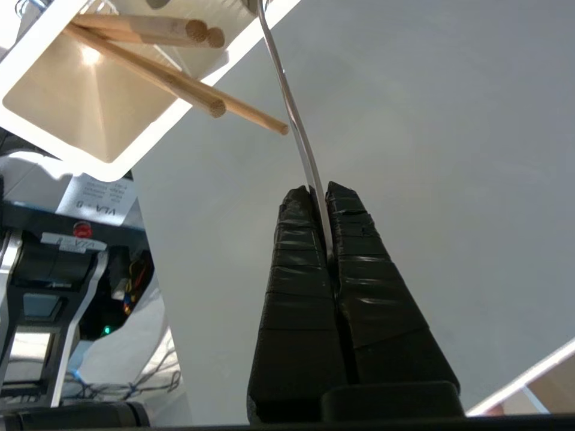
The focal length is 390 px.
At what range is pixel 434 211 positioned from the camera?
0.177m

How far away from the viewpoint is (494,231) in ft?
0.521

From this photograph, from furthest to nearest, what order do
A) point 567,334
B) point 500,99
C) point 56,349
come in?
point 56,349 → point 500,99 → point 567,334

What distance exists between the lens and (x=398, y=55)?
0.753ft

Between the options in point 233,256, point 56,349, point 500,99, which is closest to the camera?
point 500,99

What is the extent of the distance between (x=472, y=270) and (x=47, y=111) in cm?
22.0

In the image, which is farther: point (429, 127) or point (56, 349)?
point (56, 349)

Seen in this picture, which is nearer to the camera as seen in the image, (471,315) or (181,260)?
(471,315)

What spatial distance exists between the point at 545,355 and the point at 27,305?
808 mm

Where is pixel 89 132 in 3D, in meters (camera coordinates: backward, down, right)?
(-0.222, -0.047, -0.113)

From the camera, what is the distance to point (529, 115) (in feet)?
0.564

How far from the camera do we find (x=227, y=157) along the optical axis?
27.7 cm

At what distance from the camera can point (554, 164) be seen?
0.157 metres

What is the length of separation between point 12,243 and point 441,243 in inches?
28.68

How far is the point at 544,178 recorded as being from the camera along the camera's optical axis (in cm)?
15.7

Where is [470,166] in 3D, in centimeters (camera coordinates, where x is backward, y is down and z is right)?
(-17.7, -2.2, 8.3)

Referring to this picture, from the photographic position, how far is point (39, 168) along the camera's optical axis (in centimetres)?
54.3

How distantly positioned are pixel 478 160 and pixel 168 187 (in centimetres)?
21.5

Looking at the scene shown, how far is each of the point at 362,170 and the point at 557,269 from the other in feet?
0.331

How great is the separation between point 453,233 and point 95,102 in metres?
0.213

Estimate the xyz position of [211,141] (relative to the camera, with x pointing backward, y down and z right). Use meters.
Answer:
(-0.295, -0.056, -0.058)

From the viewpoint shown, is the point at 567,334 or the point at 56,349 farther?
the point at 56,349

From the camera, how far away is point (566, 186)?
0.151 m
